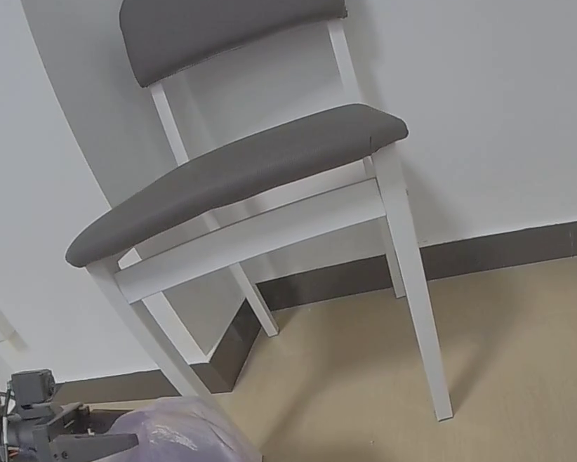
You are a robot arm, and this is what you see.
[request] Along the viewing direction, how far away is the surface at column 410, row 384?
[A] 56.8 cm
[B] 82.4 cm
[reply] [A]
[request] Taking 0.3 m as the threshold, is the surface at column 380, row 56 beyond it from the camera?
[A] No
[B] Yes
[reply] [B]
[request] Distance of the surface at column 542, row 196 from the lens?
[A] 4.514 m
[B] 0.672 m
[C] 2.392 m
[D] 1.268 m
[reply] [B]
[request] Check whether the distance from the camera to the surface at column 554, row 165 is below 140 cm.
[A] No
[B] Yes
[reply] [B]
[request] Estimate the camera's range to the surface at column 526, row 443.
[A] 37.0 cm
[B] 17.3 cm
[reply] [A]
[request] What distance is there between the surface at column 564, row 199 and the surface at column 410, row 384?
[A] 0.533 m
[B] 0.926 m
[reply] [A]
